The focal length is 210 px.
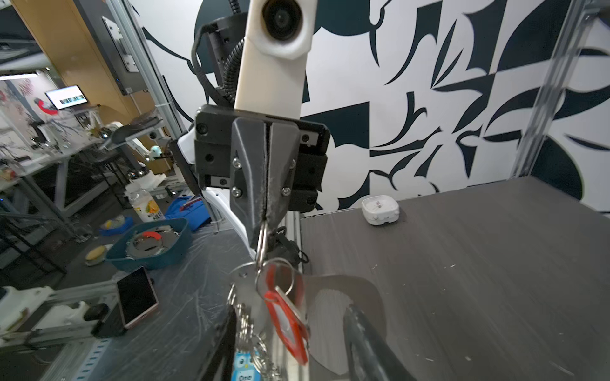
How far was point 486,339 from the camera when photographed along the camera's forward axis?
0.358m

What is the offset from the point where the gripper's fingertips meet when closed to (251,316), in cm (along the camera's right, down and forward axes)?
(-7.3, 16.7, 30.7)

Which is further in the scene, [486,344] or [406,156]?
[406,156]

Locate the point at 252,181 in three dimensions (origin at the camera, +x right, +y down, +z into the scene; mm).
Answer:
(-20, -6, 111)

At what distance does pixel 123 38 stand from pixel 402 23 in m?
0.660

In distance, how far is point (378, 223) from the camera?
606 mm

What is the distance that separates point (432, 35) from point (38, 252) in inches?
125.61

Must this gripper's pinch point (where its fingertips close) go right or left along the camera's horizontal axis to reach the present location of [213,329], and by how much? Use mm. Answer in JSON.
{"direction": "left", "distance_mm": 28}

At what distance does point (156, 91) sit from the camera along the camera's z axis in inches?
21.91

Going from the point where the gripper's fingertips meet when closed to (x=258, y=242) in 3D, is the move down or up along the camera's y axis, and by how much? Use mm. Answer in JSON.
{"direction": "up", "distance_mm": 29}

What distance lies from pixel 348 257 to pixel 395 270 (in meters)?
0.110

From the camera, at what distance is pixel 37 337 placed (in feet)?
1.726

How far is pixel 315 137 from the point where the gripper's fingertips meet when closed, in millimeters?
119

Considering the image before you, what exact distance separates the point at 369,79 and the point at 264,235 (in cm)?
60.3

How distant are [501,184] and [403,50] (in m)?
0.480

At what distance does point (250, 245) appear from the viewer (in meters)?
0.100

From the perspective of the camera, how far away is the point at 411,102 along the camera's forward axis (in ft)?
1.970

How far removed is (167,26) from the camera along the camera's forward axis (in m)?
0.506

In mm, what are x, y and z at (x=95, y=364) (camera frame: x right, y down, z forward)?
(-421, 345, 458)

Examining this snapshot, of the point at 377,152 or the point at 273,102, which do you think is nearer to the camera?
the point at 273,102

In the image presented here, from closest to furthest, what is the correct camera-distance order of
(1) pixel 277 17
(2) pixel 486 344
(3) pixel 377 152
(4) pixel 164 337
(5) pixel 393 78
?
1. (1) pixel 277 17
2. (2) pixel 486 344
3. (4) pixel 164 337
4. (5) pixel 393 78
5. (3) pixel 377 152

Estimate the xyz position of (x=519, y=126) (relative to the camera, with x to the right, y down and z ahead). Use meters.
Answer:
(0.677, -0.186, 0.633)

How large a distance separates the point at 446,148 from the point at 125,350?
0.984 m

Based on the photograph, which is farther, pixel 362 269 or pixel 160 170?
pixel 160 170

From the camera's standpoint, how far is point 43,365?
0.483 metres

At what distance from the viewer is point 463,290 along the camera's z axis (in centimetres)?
42.6

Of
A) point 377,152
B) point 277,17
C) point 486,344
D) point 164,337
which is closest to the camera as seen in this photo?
point 277,17
